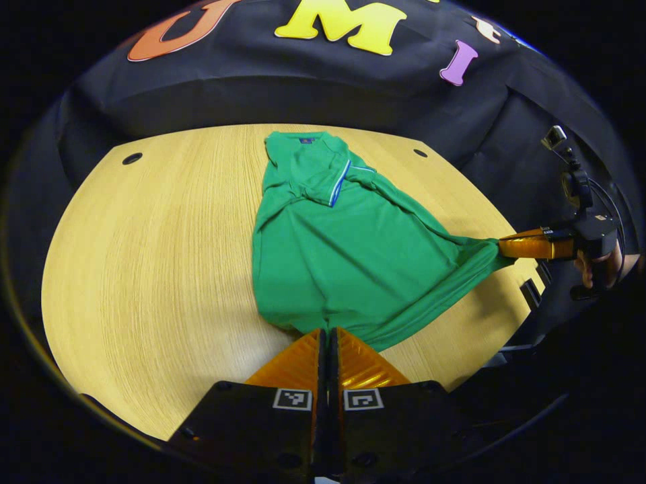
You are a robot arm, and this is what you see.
The spot at pixel (261,122) nearer to the lens than the green shirt at pixel (338,256)? Write 1 for yes and 0 for no. 0
Can you see the wooden table? Write 1 for yes and 0 for no. 1
